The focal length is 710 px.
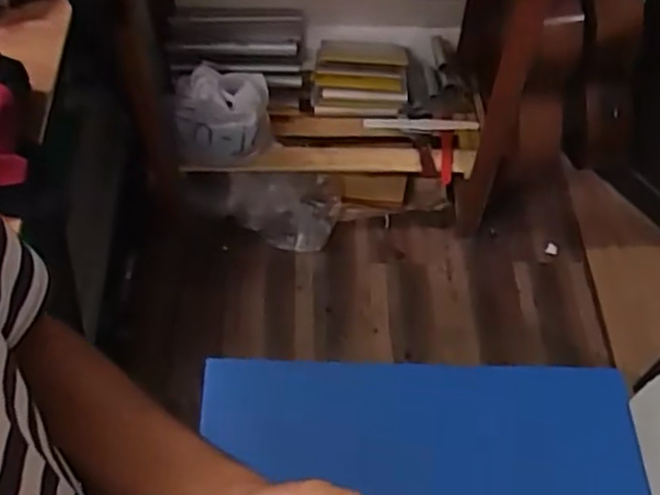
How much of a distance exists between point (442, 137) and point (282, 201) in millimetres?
428

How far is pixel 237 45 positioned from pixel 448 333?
876 mm

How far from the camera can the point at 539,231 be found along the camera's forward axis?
74.21 inches

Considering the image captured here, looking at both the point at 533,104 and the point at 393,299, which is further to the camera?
the point at 393,299

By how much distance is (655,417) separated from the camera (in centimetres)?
142.5

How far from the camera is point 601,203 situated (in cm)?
202.9

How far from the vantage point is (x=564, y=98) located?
157.2 centimetres

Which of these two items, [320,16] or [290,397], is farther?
[320,16]

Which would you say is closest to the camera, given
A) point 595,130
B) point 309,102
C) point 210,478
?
point 210,478

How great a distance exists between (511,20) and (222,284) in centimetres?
92.6

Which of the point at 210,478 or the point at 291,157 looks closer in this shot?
the point at 210,478

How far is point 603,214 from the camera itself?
80.02 inches

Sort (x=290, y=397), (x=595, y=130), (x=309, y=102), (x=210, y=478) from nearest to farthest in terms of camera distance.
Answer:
1. (x=210, y=478)
2. (x=290, y=397)
3. (x=595, y=130)
4. (x=309, y=102)

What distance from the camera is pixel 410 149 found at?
5.602 feet

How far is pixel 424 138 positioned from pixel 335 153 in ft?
0.779

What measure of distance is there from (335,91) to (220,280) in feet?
1.826

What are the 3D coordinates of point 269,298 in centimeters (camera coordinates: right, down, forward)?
(-15.3, 13.0, 181.6)

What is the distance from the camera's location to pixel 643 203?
1.944 meters

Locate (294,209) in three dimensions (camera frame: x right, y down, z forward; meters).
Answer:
(-0.091, -0.098, 1.830)

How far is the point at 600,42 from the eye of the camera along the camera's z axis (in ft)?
4.700

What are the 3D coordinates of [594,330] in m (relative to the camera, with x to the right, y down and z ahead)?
(0.677, 0.212, 1.814)

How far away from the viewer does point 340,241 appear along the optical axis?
1905 millimetres

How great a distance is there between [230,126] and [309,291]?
496 millimetres
